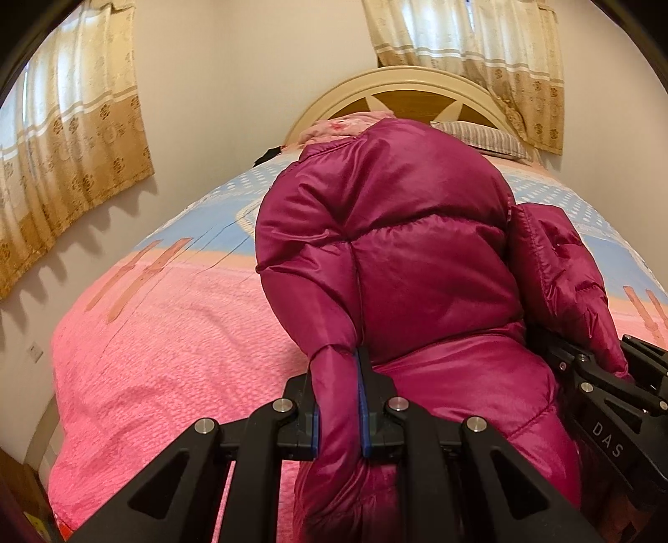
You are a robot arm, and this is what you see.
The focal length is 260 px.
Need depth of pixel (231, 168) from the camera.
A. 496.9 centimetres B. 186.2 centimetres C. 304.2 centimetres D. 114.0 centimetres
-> B
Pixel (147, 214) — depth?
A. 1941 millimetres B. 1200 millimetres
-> B
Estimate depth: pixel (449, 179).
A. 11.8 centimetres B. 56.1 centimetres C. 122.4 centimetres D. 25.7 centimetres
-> A
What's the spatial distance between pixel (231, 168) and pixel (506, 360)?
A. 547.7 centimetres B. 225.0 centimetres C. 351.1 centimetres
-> B
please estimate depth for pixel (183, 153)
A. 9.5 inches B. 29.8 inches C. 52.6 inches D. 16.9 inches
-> C
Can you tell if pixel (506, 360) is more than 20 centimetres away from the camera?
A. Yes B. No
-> B
